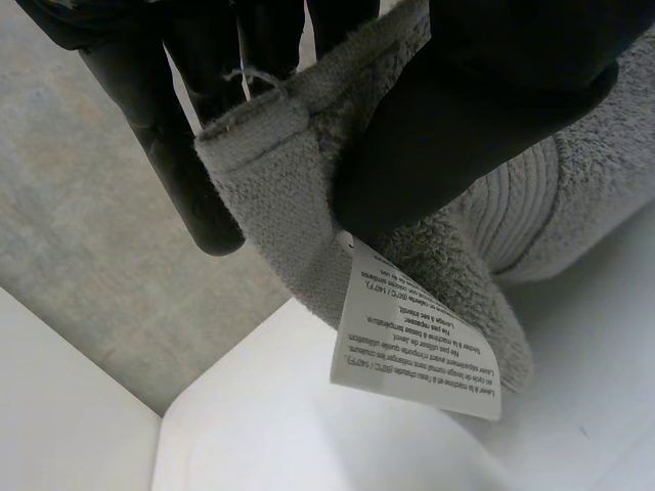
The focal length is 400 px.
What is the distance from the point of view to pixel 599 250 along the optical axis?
37.6cm

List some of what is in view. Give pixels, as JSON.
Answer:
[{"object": "label", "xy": [417, 345]}]

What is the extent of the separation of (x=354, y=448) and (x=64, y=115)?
58.6 cm

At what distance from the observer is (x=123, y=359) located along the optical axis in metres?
0.67

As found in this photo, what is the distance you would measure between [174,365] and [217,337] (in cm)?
8.7

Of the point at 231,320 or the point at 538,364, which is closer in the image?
the point at 538,364

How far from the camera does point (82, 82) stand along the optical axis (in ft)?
1.86

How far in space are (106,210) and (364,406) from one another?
0.48m

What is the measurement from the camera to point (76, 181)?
0.59 meters

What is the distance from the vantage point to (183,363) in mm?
698

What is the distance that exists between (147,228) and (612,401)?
24.29 inches

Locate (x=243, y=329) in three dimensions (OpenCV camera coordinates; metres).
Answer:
(-0.152, 0.144, 0.716)

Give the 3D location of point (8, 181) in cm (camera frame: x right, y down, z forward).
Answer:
(-45.4, -9.6, 56.5)

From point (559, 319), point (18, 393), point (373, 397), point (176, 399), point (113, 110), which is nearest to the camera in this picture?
point (559, 319)

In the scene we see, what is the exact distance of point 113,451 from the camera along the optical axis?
0.53 metres

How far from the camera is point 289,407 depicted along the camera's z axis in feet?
1.55

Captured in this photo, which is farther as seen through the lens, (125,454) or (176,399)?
(176,399)

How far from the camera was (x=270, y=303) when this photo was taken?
721mm
